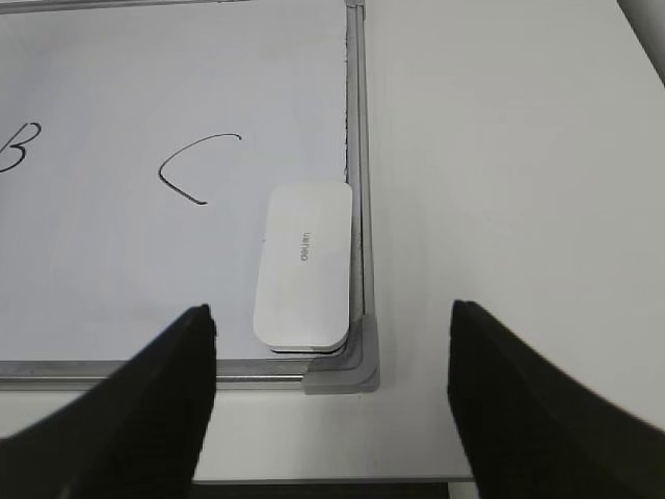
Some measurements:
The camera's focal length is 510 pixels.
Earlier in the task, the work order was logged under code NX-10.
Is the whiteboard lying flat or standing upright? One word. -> Flat
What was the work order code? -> It was NX-10.
depth of the eraser near x=302, y=266
Answer in a sentence. -> The depth is 348 millimetres.
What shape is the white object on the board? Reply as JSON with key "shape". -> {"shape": "rounded rectangle"}
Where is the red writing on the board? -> The writing on the board is black, not red.
The eraser near x=302, y=266 on the left side of the tool? -> yep
